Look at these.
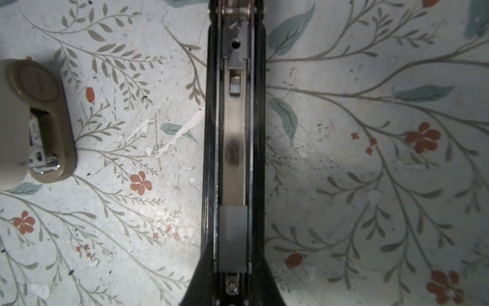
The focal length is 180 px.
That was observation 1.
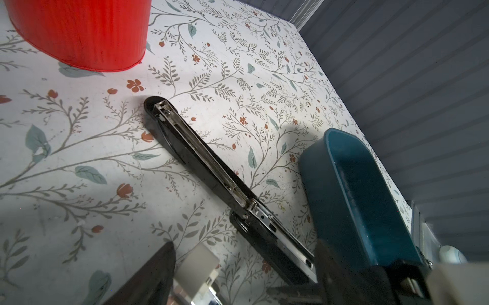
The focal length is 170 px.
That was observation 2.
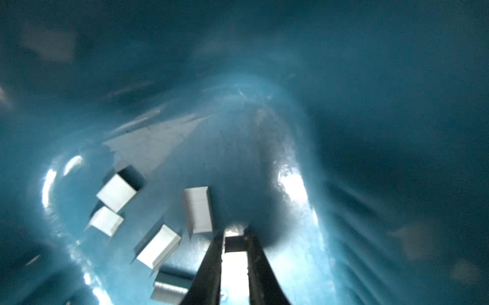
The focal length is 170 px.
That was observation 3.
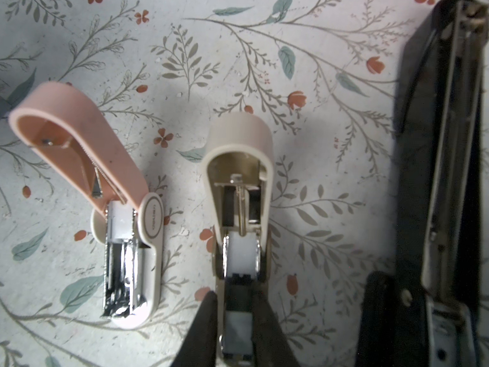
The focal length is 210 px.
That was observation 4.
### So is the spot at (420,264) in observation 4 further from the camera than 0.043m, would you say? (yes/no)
yes

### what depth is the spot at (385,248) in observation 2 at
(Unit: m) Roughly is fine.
0.31m

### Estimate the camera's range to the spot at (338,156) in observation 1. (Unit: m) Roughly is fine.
0.11m

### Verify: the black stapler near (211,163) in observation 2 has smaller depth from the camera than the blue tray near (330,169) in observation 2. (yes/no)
yes

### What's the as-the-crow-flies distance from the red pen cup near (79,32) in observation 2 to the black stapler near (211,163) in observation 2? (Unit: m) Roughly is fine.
0.15m

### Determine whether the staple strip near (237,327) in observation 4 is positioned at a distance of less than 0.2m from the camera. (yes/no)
yes

